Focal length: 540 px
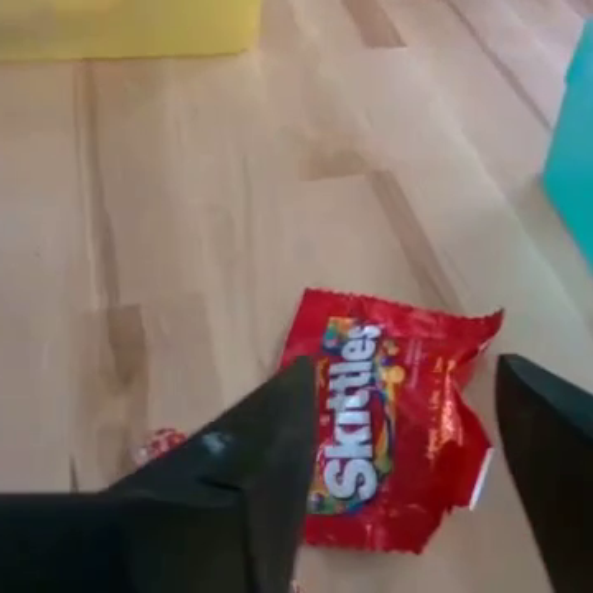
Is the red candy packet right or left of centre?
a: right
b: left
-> a
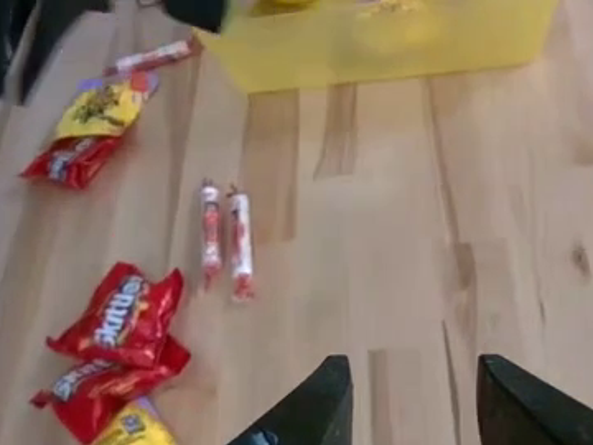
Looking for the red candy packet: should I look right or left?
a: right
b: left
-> b
